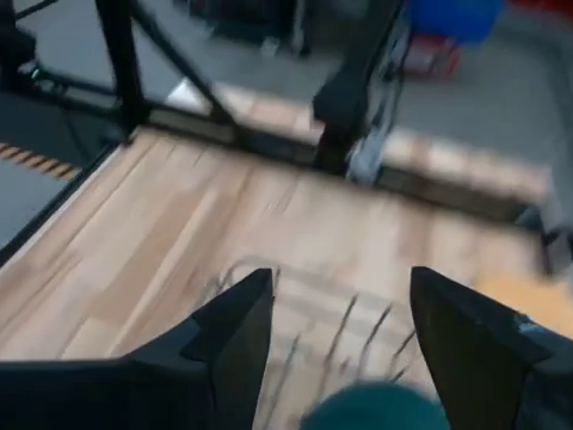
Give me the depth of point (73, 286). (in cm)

approx. 49.6 cm

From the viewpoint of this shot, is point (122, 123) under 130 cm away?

yes

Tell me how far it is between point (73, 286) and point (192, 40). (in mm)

approx. 2424 mm

